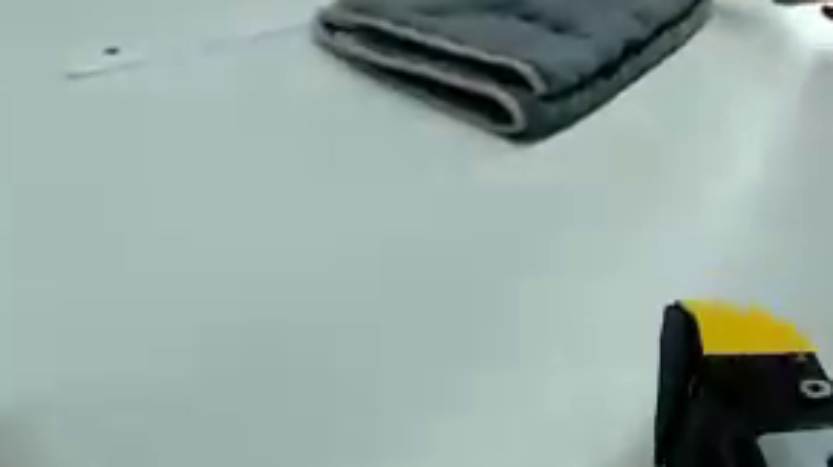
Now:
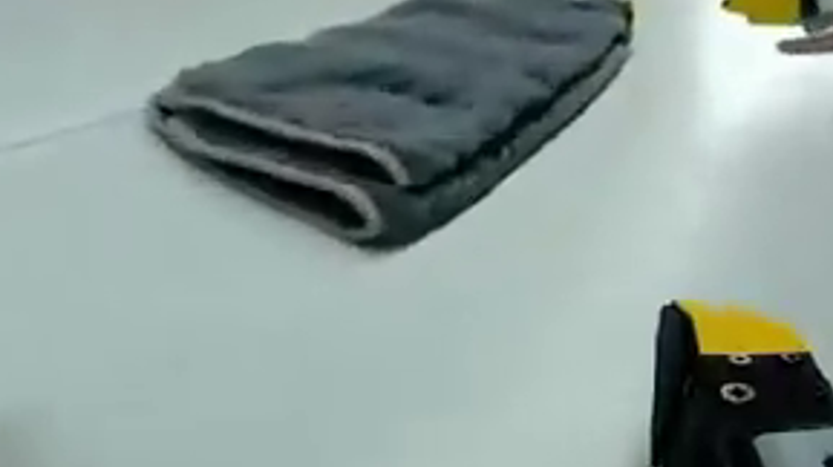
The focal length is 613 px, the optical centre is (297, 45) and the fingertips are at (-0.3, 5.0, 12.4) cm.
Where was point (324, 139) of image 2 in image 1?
[479, 55]
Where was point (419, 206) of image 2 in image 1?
[550, 110]
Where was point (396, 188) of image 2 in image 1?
[534, 95]
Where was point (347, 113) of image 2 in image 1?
[494, 35]
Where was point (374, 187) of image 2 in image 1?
[519, 93]
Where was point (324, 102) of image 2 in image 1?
[474, 25]
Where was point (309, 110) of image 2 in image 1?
[465, 31]
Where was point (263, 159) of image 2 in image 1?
[429, 69]
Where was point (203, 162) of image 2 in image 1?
[373, 70]
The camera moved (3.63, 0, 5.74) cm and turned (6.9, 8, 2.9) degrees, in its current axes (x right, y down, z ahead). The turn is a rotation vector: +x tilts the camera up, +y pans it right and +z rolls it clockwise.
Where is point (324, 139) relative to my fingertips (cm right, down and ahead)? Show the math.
Match in image 1: (479, 55)
Lens distortion: too large to triangulate
Depth by eye ≈ 22.6 cm
Right of the camera = (x - centre x) × depth / focal length = (324 - 297) × 22.6 / 613 = 1.0 cm
Down from the camera = (y - centre y) × depth / focal length = (139 - 45) × 22.6 / 613 = 3.5 cm
From the fingertips = (right, down, depth) - fingertips = (1.0, 3.5, 22.6) - (-0.3, 5.0, 12.4) = (1.3, -1.5, 10.2) cm
Between the fingers? no
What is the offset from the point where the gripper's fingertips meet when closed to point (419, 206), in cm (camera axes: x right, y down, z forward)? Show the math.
Match in image 1: (550, 110)
Lens distortion: too large to triangulate
Depth by eye ≈ 20.1 cm
Right of the camera ≈ 4.1 cm
Down from the camera ≈ 5.5 cm
From the fingertips = (right, down, depth) - fingertips = (4.1, 5.5, 20.1) - (-0.3, 5.0, 12.4) = (4.4, 0.5, 7.7) cm
Between the fingers? no
